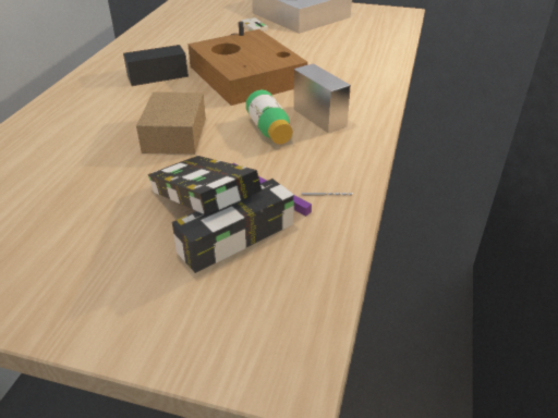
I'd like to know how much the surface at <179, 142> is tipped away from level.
90 degrees
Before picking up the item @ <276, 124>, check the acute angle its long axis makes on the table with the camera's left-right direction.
69 degrees
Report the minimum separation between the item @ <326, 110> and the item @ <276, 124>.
33 mm
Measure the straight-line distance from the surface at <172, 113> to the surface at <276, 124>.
137 mm
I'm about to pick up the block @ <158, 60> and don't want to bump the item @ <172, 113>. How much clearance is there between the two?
117 mm
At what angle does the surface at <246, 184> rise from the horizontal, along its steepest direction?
69 degrees
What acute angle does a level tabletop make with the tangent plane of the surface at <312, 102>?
90 degrees
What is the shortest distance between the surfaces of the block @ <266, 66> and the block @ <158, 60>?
12 mm
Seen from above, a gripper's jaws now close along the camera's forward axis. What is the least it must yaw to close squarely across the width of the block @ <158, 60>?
22 degrees
